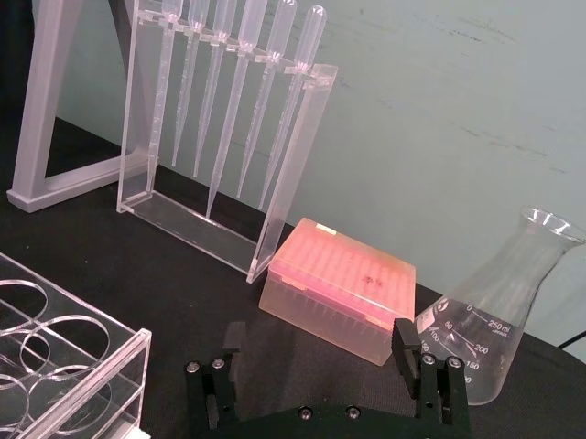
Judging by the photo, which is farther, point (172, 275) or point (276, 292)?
point (172, 275)

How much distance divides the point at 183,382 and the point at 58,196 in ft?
0.729

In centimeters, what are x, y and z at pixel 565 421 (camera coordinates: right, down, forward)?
(22.6, 16.7, 29.7)

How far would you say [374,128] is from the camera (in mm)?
644

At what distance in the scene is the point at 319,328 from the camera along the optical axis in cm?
28.8

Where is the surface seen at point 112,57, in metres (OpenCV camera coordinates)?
(-0.387, -0.351, 0.767)

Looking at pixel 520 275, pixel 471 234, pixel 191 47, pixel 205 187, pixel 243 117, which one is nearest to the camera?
pixel 520 275

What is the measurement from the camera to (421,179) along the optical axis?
0.650 meters

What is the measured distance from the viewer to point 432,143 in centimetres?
62.2

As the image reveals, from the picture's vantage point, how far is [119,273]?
293 mm

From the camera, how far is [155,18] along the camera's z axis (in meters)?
0.274

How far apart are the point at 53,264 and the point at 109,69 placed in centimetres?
65.4

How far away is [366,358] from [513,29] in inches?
20.85

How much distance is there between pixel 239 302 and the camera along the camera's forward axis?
0.992 feet

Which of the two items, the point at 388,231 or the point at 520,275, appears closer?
the point at 520,275

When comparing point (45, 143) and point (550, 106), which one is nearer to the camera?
point (45, 143)

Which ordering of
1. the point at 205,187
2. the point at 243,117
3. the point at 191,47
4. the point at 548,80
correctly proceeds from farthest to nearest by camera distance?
the point at 243,117, the point at 548,80, the point at 205,187, the point at 191,47

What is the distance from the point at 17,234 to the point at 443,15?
0.616 meters

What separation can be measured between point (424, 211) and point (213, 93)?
494 millimetres

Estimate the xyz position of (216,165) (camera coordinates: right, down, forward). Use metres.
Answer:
(-0.067, -0.049, 0.319)

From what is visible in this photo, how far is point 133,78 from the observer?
294 mm

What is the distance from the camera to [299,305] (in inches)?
11.19

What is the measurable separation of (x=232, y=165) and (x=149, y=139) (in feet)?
1.416
